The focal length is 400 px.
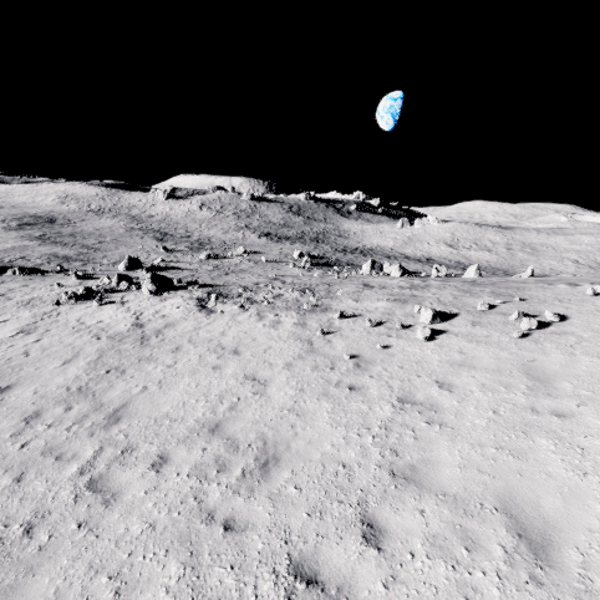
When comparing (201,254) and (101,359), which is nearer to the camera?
(101,359)

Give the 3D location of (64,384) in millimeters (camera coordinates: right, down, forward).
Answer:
(-6227, 2280, 11184)

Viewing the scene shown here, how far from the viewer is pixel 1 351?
14.2 m

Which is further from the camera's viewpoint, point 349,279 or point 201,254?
point 201,254

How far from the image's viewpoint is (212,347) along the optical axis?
42.3 feet

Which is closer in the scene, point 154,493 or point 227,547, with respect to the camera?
point 227,547

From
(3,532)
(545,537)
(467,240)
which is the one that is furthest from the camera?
(467,240)

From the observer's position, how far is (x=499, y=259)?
200 ft

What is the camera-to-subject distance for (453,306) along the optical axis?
13.8 m

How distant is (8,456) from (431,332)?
1026 cm

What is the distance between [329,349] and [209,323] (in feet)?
20.0

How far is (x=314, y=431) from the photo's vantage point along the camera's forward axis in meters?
7.67

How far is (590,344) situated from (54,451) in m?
12.1

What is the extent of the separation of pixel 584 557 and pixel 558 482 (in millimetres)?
1232

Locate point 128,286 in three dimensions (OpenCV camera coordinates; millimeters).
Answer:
(-10389, -718, 25711)

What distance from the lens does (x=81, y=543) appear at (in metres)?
5.85

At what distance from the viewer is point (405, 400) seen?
26.8 feet

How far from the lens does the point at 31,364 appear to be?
12.9m

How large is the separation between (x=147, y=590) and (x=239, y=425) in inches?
138

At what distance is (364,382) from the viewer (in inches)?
361

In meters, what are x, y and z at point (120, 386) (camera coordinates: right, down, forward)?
(-4.61, 2.28, 10.74)

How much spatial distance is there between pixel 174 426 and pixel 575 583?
23.8 ft

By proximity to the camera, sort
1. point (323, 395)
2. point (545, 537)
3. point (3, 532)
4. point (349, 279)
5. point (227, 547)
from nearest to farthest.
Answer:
point (545, 537) < point (227, 547) < point (3, 532) < point (323, 395) < point (349, 279)
